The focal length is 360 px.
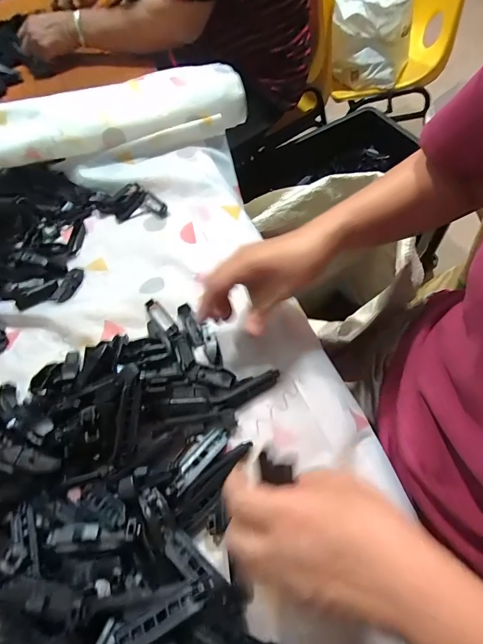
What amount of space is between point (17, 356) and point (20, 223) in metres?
0.202

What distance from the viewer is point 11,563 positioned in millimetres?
292

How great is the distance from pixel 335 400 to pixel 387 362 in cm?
13.2

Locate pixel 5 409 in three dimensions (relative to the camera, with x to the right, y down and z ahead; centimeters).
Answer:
(-24.2, 8.9, 38.5)

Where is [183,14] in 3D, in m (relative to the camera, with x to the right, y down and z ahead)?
(-0.103, -0.554, 0.614)

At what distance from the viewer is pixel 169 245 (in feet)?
1.536

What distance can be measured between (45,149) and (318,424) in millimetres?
509

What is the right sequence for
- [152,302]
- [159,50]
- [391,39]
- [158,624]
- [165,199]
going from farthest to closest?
[391,39]
[159,50]
[165,199]
[152,302]
[158,624]

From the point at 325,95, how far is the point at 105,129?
71.7 centimetres

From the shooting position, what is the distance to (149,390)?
350mm

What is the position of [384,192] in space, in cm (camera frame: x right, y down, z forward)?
(13.8, -12.5, 33.4)

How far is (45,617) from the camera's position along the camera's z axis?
10.60 inches

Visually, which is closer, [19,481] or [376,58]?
[19,481]

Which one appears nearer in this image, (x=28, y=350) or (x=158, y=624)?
(x=158, y=624)

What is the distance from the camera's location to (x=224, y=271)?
12.24 inches

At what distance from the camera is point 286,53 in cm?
73.6

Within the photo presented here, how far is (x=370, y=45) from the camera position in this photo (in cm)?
93.6

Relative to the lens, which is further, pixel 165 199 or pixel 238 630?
pixel 165 199

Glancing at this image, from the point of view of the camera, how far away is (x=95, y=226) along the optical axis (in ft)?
1.648

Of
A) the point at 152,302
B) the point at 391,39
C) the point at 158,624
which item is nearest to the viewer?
the point at 158,624

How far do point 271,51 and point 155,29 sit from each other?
240 millimetres

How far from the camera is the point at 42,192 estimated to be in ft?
1.688

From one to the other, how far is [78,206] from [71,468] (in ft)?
1.180
